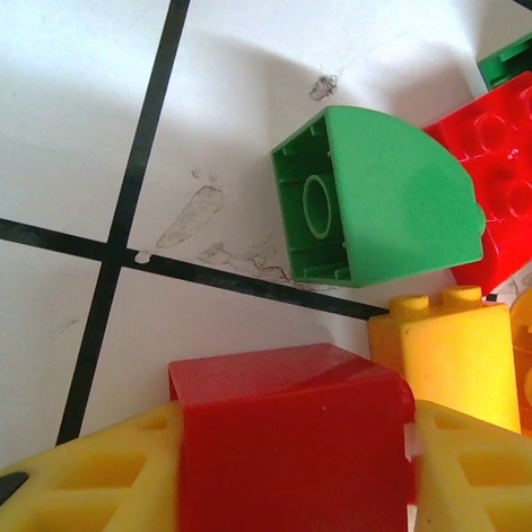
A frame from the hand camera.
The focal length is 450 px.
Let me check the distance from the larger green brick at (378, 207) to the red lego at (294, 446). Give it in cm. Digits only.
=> 4.2
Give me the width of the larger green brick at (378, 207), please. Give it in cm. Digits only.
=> 4.0
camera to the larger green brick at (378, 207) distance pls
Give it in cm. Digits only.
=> 7.9
